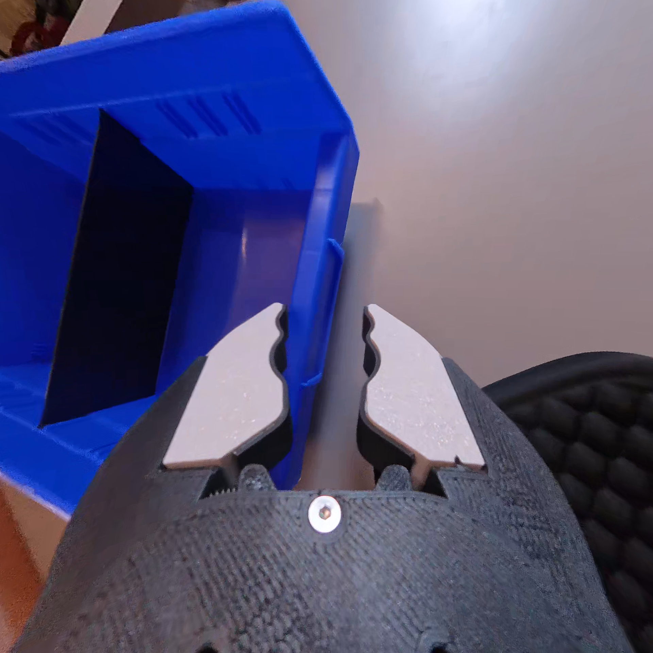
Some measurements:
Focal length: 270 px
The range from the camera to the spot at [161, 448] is 6.4 centimetres.
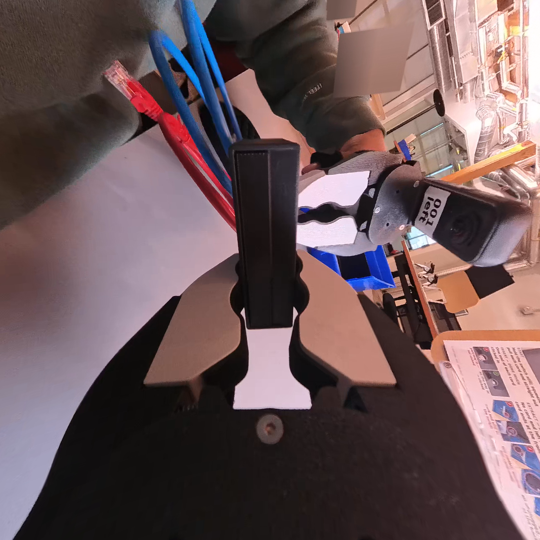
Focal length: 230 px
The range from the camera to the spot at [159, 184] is 21.4 centimetres.
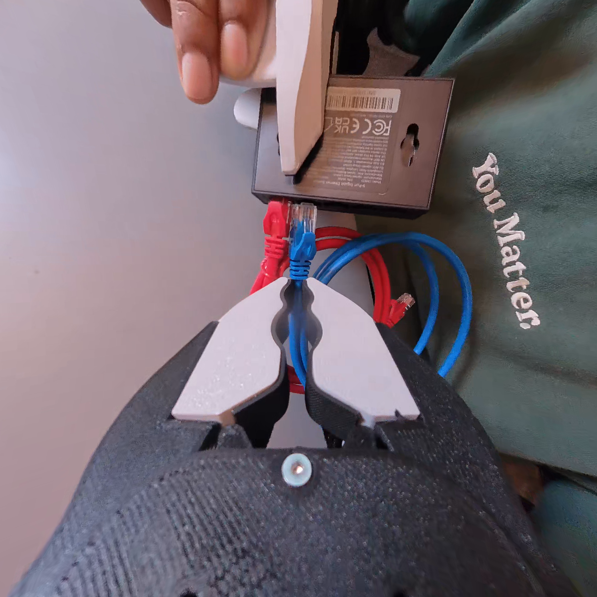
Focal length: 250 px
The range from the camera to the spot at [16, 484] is 13.8 centimetres.
